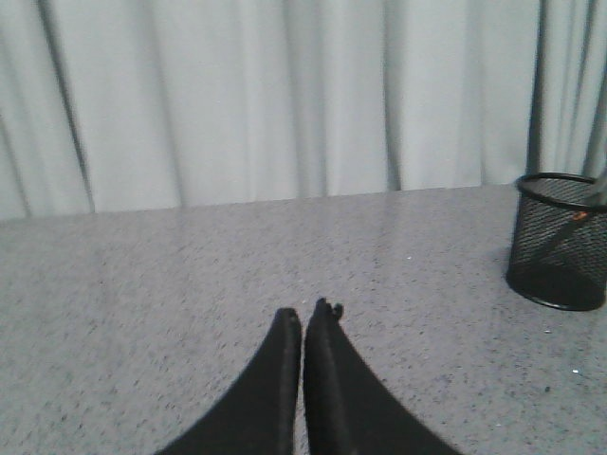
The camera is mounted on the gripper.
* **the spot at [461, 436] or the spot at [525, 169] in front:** spot at [461, 436]
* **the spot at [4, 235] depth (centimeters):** 52.1
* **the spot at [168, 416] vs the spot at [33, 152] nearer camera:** spot at [168, 416]
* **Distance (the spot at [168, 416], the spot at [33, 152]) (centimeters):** 38.8
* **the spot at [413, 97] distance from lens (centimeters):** 63.2
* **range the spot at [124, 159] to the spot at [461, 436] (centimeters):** 46.1
